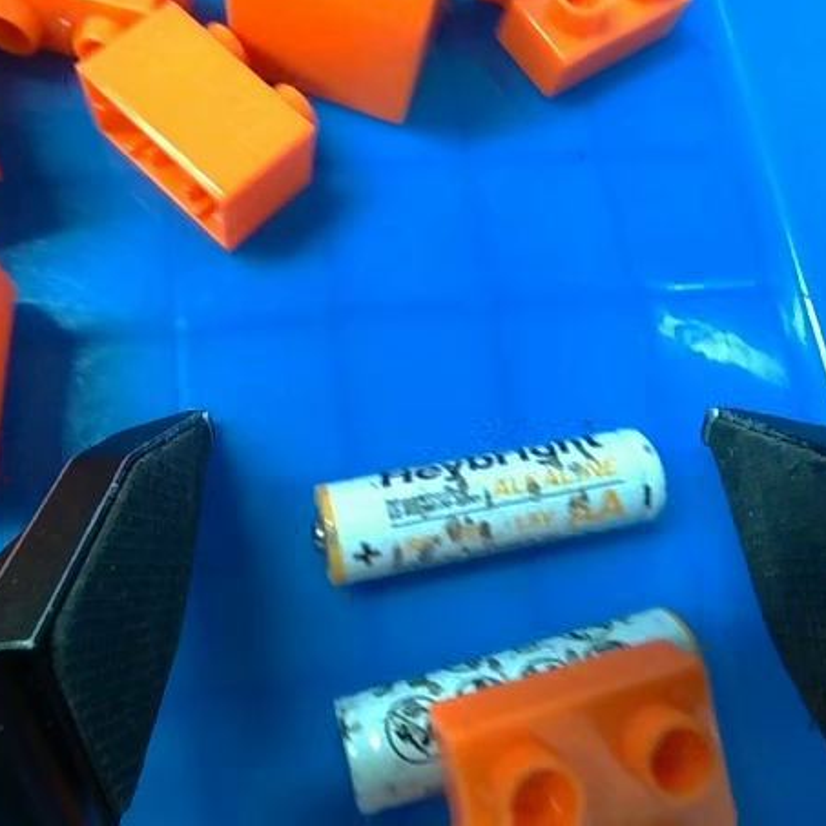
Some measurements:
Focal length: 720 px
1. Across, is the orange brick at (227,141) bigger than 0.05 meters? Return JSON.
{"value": false}
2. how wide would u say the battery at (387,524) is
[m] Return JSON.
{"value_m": 0.013}
